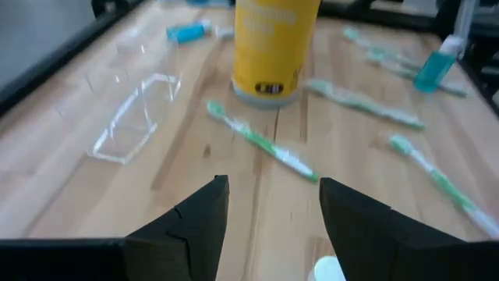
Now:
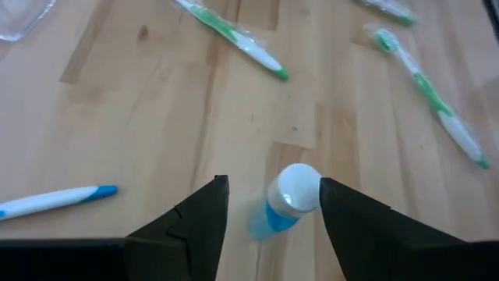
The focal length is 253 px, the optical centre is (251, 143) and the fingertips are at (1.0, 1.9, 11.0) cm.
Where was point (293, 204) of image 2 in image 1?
out of view
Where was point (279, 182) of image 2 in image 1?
[314, 272]
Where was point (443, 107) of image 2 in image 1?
[463, 200]
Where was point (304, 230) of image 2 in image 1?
out of view
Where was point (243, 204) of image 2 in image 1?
out of view
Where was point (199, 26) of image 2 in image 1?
[247, 143]
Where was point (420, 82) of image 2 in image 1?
[436, 177]
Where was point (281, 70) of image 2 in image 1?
[312, 175]
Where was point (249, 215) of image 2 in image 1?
out of view
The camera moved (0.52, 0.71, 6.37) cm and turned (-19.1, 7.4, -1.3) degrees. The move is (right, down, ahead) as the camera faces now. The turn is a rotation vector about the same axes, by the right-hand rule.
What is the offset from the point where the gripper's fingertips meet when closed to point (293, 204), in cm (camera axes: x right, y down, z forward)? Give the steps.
Match in image 1: out of view, so can't triangulate
Depth ~ 12.5 cm
Right of the camera = (x - centre x) * depth / focal length = (293 - 251) * 12.5 / 253 = 2.1 cm
Down from the camera = (y - centre y) * depth / focal length = (204 - 143) * 12.5 / 253 = 3.0 cm
Offset = (right, down, depth) - fingertips = (2.1, 3.0, 12.5) - (1.0, 1.9, 11.0) = (1.1, 1.1, 1.5) cm
Between the fingers? maybe
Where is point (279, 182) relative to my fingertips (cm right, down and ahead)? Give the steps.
Match in image 1: (314, 272)
Lens distortion: small
With the camera's turn undone = (314, 272) rotated by (19.1, -7.4, 1.3) degrees = (274, 177)
Disparity in x = 274 - 279 = -5 px, too small to triangulate
Depth ~ 12.8 cm
Right of the camera = (x - centre x) * depth / focal length = (279 - 251) * 12.8 / 253 = 1.4 cm
Down from the camera = (y - centre y) * depth / focal length = (182 - 143) * 12.8 / 253 = 2.0 cm
Offset = (right, down, depth) - fingertips = (1.4, 2.0, 12.8) - (1.0, 1.9, 11.0) = (0.4, 0.1, 1.8) cm
Between the fingers? no
